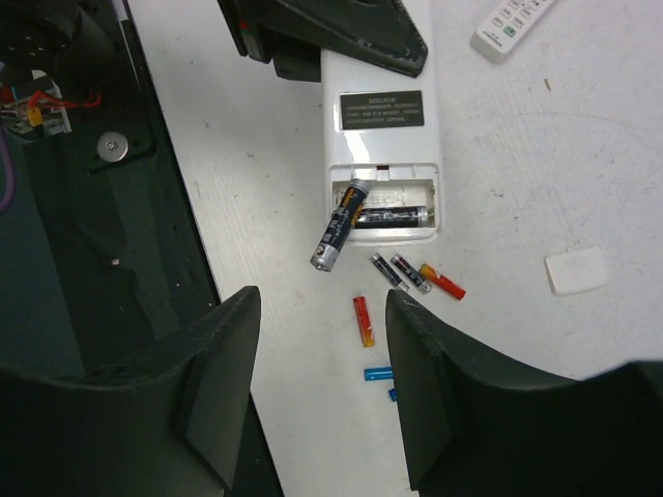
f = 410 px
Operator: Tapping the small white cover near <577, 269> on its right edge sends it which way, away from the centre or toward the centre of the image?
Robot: toward the centre
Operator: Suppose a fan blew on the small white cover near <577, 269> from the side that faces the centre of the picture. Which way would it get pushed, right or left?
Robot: right
